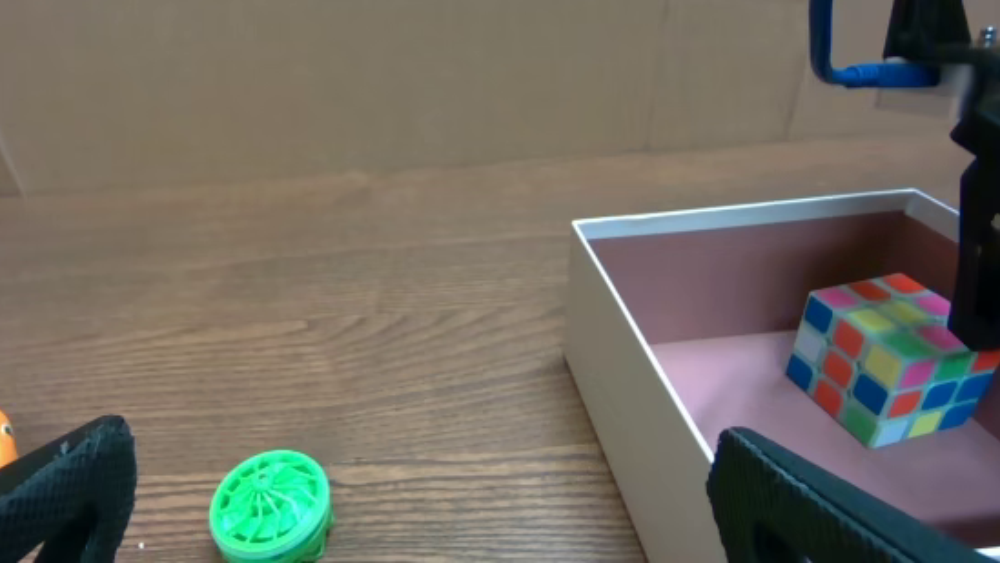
<question>Is pulling the green disc to the right in the photo a way to move it away from the cube near 884,368?
A. no
B. yes</question>
<answer>A. no</answer>
<question>If you crop this photo a little at a time from the bottom edge, which of the green disc or the cube near 884,368 gets cut off first?
A. the green disc
B. the cube</question>
<answer>A. the green disc</answer>
<question>If a sheet slid horizontally across the camera's lens and covered the cube near 884,368 before the green disc, which side did it come in from, left or right?
A. right
B. left</question>
<answer>A. right</answer>
